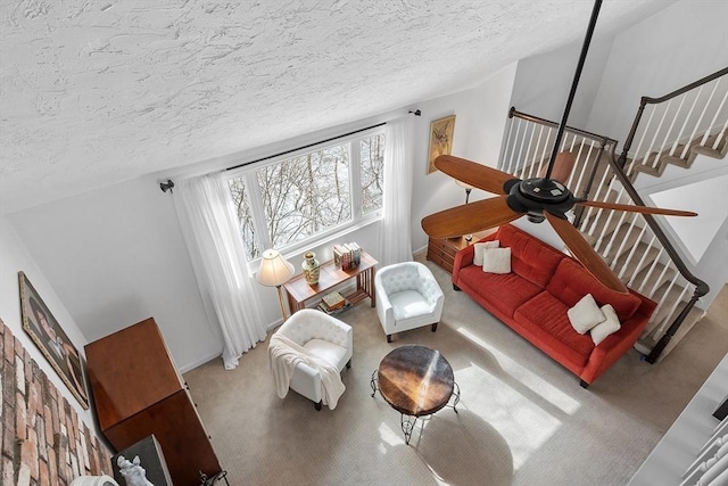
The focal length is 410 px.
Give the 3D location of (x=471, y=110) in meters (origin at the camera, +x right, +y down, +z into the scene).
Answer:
(1.30, -1.59, 4.93)

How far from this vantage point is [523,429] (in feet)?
11.4

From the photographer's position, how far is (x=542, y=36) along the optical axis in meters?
3.19

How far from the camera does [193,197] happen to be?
3221 mm

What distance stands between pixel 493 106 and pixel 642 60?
2013 mm

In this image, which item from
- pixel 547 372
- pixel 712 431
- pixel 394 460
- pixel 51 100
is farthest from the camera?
pixel 547 372

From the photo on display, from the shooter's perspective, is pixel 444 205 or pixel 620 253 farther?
pixel 444 205

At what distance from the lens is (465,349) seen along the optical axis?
164 inches

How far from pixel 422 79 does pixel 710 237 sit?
11.3 ft

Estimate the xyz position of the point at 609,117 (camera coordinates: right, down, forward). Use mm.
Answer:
(3314, -1692, 5520)

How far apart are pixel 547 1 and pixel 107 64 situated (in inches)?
84.5

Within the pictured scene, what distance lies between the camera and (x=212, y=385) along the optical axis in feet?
12.7

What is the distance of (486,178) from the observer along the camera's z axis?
1.85 m

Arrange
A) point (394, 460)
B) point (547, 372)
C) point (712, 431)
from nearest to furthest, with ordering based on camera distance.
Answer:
1. point (712, 431)
2. point (394, 460)
3. point (547, 372)

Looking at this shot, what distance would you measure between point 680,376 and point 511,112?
10.3ft

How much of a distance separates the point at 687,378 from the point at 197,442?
4.27 m

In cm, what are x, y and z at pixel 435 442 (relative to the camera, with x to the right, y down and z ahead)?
(59, 165, 339)

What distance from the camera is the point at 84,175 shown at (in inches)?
85.6

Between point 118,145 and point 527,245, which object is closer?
point 118,145

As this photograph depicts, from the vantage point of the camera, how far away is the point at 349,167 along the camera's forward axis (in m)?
4.32

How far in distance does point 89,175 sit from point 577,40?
470 cm

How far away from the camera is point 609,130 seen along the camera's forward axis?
5582mm

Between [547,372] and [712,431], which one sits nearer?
[712,431]
